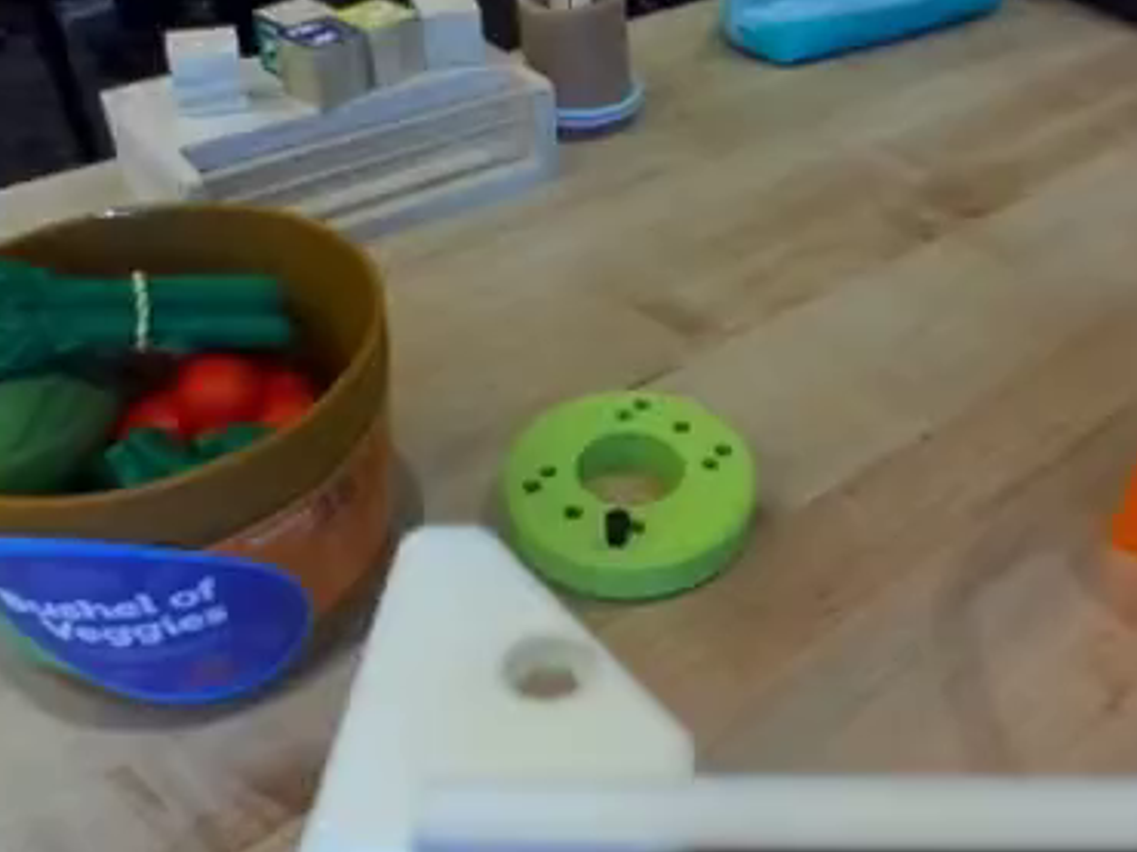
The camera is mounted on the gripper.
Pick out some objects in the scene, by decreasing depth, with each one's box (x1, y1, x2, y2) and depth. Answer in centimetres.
green round disc: [501, 391, 756, 600]; 39.9 cm
red toy tomato: [258, 369, 317, 431]; 35.4 cm
red toy tomato: [169, 354, 264, 431]; 33.8 cm

